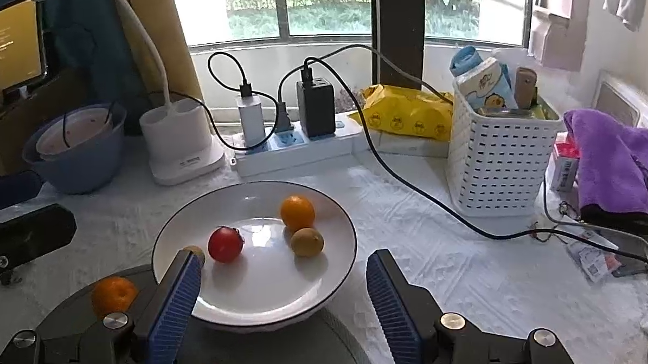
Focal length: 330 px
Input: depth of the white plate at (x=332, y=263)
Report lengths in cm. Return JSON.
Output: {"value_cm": 27.2}
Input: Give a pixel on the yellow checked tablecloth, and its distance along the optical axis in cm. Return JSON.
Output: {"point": null, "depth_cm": null}
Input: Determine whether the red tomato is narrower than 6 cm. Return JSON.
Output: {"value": true}
